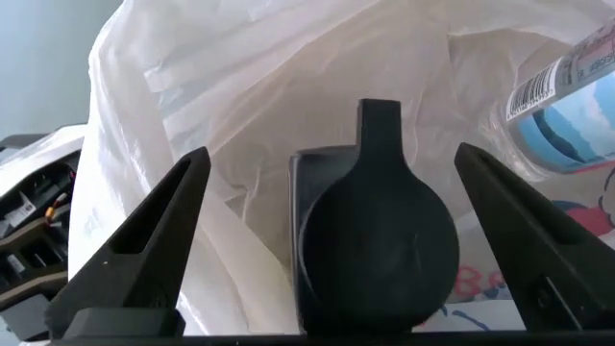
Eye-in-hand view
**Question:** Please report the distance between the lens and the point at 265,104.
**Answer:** 19.2 centimetres

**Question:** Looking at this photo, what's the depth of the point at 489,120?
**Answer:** 21.2 centimetres

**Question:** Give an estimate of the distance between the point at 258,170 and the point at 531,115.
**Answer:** 15.3 centimetres

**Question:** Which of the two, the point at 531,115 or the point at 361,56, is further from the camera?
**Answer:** the point at 361,56

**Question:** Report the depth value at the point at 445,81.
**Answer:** 21.5 centimetres

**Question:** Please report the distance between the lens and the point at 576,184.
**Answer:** 20.2 centimetres

